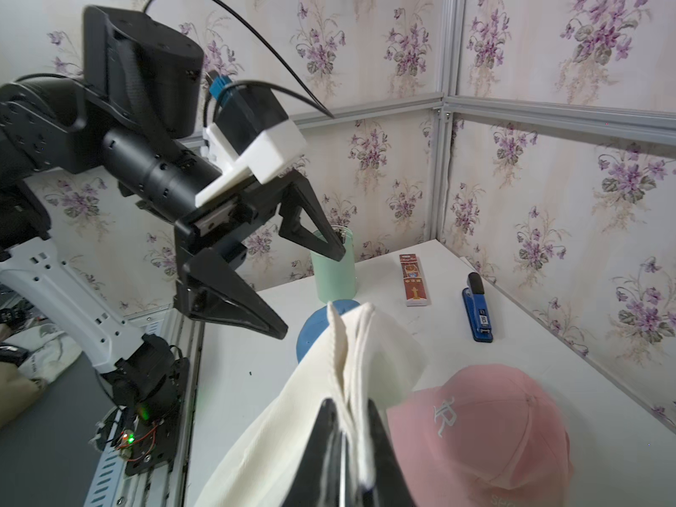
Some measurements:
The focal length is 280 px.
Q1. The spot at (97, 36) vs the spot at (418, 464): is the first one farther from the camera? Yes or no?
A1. no

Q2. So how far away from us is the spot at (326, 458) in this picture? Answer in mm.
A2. 70

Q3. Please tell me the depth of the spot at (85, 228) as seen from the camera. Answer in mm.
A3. 645

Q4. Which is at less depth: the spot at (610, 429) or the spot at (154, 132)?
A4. spot at (154, 132)

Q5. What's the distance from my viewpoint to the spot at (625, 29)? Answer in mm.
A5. 405

